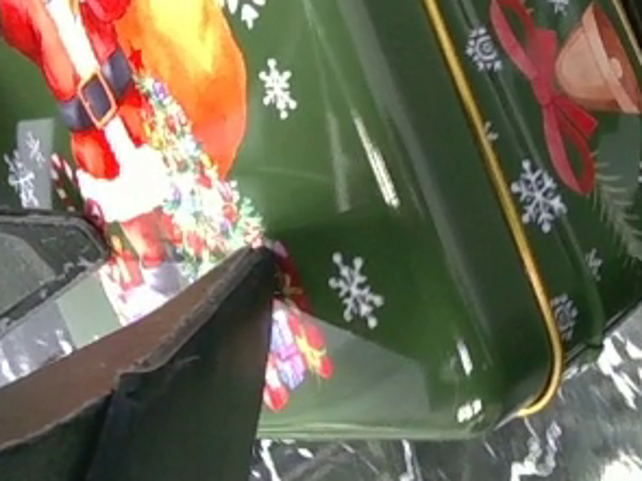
The spot at 477,216 or the spot at 357,479: which one is farther away from the camera?
A: the spot at 357,479
B: the spot at 477,216

A

How far does the spot at 238,401 lie from the point of view of this shot?
A: 1.5 in
B: 5.0 in
C: 2.2 in
D: 3.3 in

B

For the spot at 412,199 and the spot at 22,294, whose distance to the camera is larger?
A: the spot at 412,199
B: the spot at 22,294

B

What's the depth to the spot at 397,179?
A: 7.2 in
B: 4.9 in

B

what's the real distance the spot at 357,479 to the spot at 397,179
A: 21.1 in
B: 7.5 in
C: 12.6 in

B

Please report the distance between the lens and the spot at 455,159.
A: 1.4 in
B: 2.6 in
C: 4.9 in
D: 9.1 in

C

